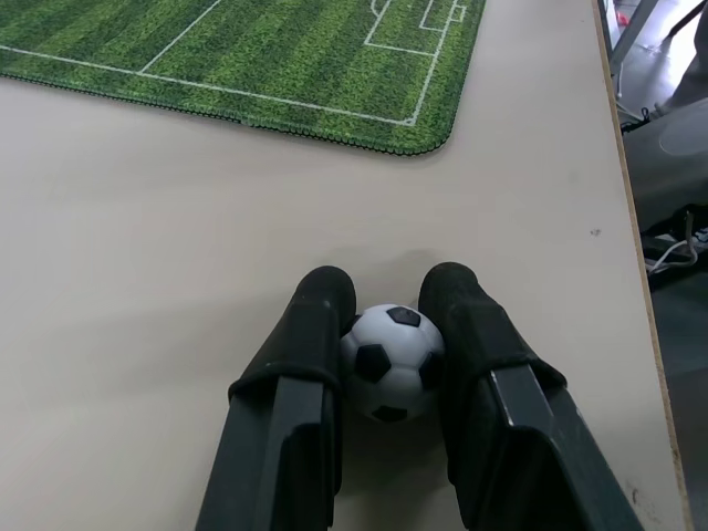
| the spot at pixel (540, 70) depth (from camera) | 17 cm. |
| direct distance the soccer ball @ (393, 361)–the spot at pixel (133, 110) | 15 cm. |
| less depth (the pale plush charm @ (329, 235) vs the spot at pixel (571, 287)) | Not visible. |
